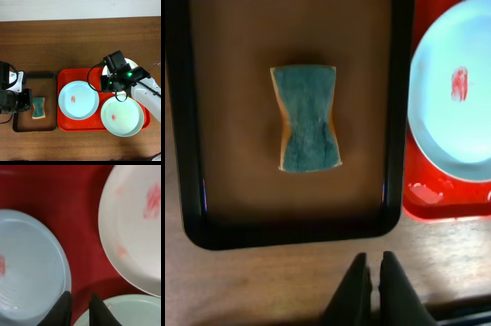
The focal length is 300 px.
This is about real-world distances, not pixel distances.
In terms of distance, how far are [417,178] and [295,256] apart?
15.4cm

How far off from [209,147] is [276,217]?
0.089 m

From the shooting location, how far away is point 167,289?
0.310 metres

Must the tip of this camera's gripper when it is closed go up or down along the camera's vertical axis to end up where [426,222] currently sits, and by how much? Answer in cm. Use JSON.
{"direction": "down", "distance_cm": 3.1}

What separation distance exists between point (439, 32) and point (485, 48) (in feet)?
0.184

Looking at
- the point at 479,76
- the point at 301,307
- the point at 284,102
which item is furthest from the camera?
the point at 301,307

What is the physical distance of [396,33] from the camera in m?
0.268

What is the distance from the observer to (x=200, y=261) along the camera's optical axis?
30.7 centimetres

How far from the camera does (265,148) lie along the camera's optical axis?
0.287 meters

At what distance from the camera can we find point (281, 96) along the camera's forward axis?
0.825 ft

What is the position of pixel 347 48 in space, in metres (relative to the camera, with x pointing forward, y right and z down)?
(0.274, 0.019, -0.107)

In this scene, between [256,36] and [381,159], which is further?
[381,159]

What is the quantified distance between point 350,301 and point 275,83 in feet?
0.705

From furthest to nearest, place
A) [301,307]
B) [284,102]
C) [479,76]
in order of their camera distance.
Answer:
[301,307]
[479,76]
[284,102]

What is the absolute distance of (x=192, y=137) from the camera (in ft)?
0.880

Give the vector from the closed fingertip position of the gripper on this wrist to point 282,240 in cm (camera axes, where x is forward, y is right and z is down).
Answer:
(18.3, -5.5, 3.6)

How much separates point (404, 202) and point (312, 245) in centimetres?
10.8

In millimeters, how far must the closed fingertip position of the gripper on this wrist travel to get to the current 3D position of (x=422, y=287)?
295

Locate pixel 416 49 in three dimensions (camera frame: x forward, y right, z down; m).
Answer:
(0.264, 0.082, -0.106)

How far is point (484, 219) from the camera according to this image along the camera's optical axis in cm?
33.4

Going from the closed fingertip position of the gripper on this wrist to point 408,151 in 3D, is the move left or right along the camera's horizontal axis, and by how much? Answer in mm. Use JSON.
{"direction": "right", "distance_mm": 70}

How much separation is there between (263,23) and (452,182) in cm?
24.7

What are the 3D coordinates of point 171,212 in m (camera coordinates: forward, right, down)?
(0.294, -0.140, 0.045)

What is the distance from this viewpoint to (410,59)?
0.253m

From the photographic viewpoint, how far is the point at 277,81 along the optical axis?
9.77 inches

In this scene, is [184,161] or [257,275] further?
[257,275]
